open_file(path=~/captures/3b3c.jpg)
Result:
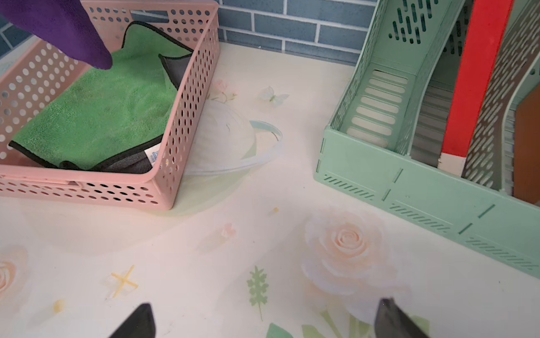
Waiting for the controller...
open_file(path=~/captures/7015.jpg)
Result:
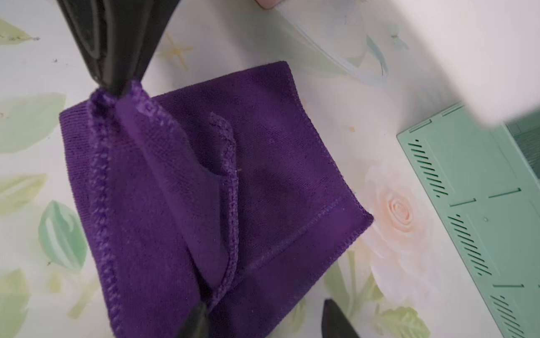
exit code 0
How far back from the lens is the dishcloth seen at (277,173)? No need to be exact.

9 inches

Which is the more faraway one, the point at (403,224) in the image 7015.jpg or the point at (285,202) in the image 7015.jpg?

The point at (403,224) in the image 7015.jpg

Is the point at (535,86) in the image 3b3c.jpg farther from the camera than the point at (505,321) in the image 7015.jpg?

Yes

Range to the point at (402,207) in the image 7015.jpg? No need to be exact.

11 inches

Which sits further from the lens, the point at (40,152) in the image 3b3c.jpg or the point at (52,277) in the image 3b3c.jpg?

The point at (40,152) in the image 3b3c.jpg

